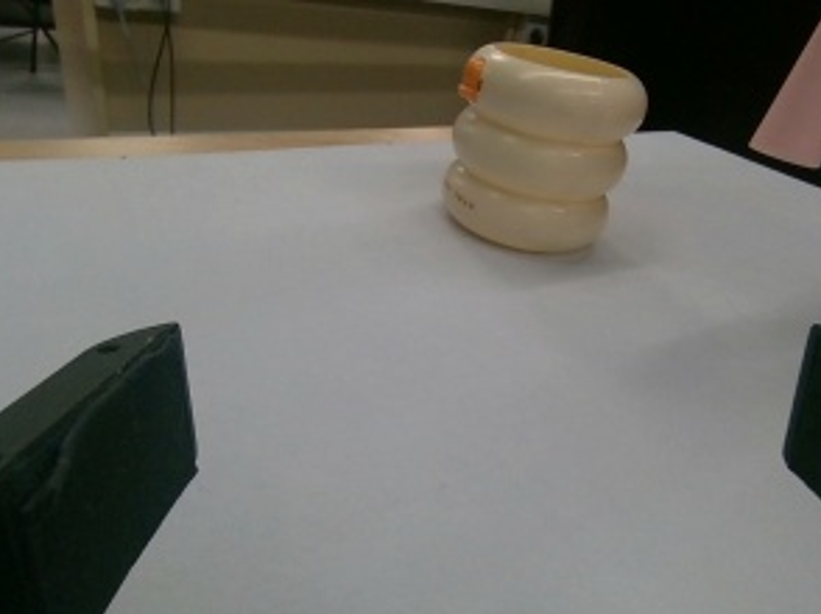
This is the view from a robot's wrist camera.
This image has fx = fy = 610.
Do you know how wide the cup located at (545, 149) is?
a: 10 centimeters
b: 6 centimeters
a: 10 centimeters
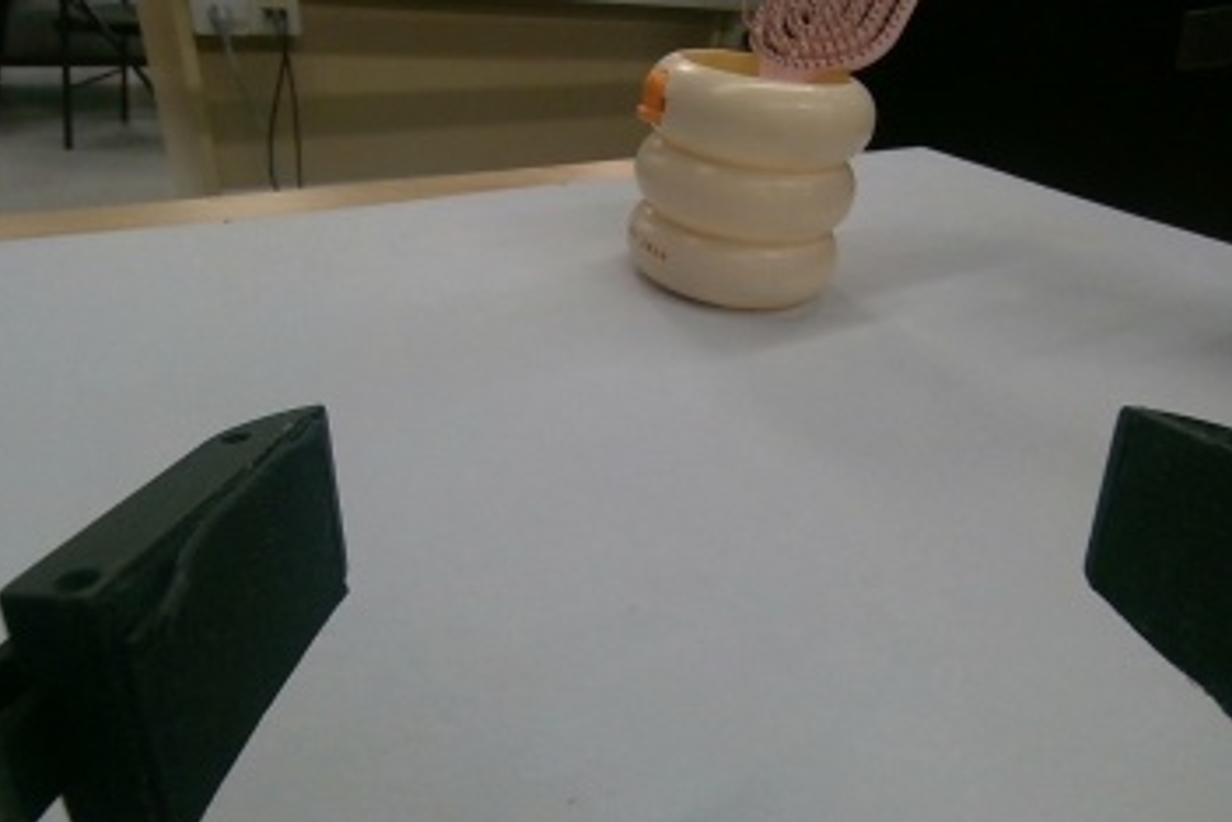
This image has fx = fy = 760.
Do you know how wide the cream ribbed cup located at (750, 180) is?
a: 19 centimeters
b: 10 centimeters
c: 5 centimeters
b: 10 centimeters
